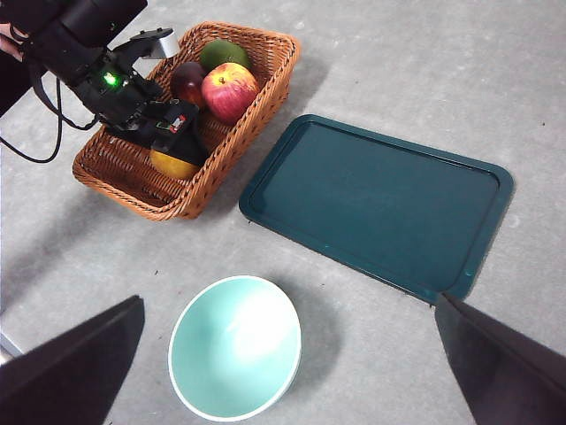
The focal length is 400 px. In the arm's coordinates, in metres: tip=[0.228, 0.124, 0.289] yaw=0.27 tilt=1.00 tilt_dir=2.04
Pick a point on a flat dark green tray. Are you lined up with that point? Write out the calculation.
Flat dark green tray: pixel (381, 204)
Spot straight below the gripper: (382, 422)
Error right in the picture: about 0.026 m
Error up in the picture: about 0.208 m
Picture right, in the arm's axes = (cos(yaw), sin(yaw)) = (cos(0.27), sin(0.27)) = (0.964, 0.267)
Picture up, in the arm's axes = (-sin(yaw), cos(yaw)) = (-0.267, 0.964)
Move = error right * picture right + error up * picture up = 0.026 * (0.964, 0.267) + 0.208 * (-0.267, 0.964) = (-0.030, 0.207) m
New position = tip + move = (0.228, 0.124) + (-0.030, 0.207) = (0.198, 0.331) m
Distance to move = sqrt((-0.030)^2 + 0.207^2) = 0.209 m
Lined up (within 0.02 m)? 0.209 >= 0.02, so no
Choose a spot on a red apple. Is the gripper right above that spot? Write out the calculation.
Red apple: pixel (230, 89)
Spot straight below the gripper: (382, 422)
Error right in the picture: about -0.128 m
Error up in the picture: about 0.348 m
Picture right, in the arm's axes = (cos(yaw), sin(yaw)) = (cos(0.27), sin(0.27)) = (0.964, 0.267)
Picture up, in the arm's axes = (-sin(yaw), cos(yaw)) = (-0.267, 0.964)
Move = error right * picture right + error up * picture up = -0.128 * (0.964, 0.267) + 0.348 * (-0.267, 0.964) = (-0.216, 0.301) m
New position = tip + move = (0.228, 0.124) + (-0.216, 0.301) = (0.012, 0.425) m
Distance to move = sqrt((-0.216)^2 + 0.301^2) = 0.370 m
Lined up (within 0.02 m)? 0.370 >= 0.02, so no
